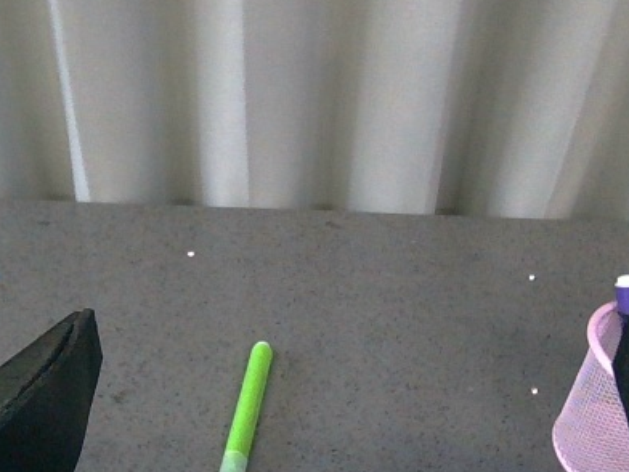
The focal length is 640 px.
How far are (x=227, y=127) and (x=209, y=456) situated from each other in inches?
12.14

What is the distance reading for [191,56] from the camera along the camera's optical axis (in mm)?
583

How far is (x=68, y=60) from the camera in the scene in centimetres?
54.2

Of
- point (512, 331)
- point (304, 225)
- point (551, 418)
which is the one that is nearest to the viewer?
point (551, 418)

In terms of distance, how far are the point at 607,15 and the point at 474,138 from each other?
17.7cm

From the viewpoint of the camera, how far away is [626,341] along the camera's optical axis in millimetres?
101

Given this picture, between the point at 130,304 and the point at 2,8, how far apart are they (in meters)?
0.297

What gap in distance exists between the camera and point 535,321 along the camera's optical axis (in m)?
0.535

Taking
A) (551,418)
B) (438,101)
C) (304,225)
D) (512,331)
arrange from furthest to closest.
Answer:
1. (304,225)
2. (438,101)
3. (512,331)
4. (551,418)

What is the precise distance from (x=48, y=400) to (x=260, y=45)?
19.69 inches

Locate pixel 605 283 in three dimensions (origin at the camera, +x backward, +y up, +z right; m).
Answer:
(-0.583, -0.042, 0.261)

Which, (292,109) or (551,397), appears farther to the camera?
(292,109)

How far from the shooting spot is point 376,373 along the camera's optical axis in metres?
0.475

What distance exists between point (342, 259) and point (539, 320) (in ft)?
0.577

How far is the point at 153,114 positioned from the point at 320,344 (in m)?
0.284

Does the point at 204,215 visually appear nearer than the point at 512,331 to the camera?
No

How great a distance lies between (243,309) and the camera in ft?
1.722

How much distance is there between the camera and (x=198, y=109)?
24.05 inches

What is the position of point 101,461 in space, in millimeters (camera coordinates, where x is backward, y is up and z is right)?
(-398, -139, -132)

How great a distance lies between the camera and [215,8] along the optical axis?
1.760ft

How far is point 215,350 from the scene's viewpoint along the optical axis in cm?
48.3

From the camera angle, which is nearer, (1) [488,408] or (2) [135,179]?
(1) [488,408]

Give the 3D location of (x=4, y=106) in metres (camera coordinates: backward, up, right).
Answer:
(-0.612, 0.127, -0.305)
